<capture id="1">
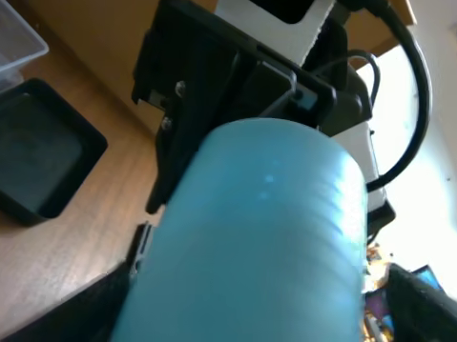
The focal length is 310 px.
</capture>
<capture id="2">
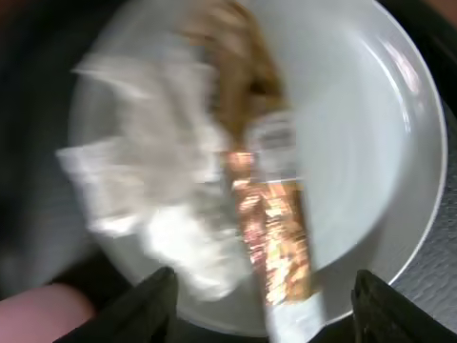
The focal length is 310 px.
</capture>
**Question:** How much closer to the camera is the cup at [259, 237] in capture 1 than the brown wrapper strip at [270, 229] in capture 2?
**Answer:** 7.4 cm

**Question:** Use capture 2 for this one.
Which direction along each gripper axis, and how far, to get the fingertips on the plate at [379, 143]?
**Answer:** right 6.3 cm, up 1.5 cm, forward 8.8 cm

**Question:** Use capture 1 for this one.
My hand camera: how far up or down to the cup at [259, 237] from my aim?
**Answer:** up 2.3 cm

